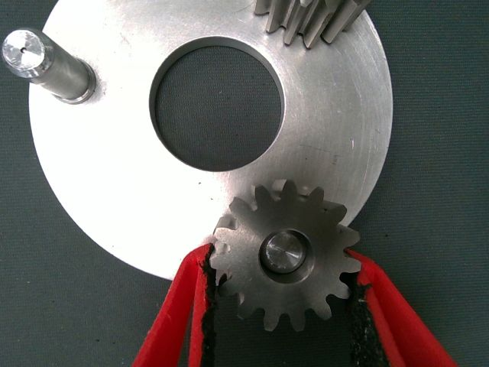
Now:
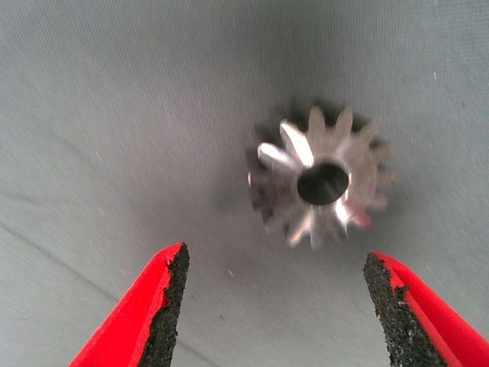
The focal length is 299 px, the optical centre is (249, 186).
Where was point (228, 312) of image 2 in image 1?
out of view
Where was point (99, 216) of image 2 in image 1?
out of view
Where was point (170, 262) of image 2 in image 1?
on the gripper
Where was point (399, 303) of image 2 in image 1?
on the gripper
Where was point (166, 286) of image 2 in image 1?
on the gripper
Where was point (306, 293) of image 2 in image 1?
out of view
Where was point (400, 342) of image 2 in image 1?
on the gripper
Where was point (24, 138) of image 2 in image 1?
out of view
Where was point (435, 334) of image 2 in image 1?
on the gripper
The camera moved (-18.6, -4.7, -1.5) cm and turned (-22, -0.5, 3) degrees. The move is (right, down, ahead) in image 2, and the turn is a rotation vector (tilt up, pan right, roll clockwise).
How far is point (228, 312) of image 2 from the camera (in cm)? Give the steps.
Same point in image 1: out of view, so can't triangulate
Estimated depth ≈ 12.8 cm
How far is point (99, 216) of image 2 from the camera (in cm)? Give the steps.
Same point in image 1: out of view, so can't triangulate
Estimated depth ≈ 10.5 cm
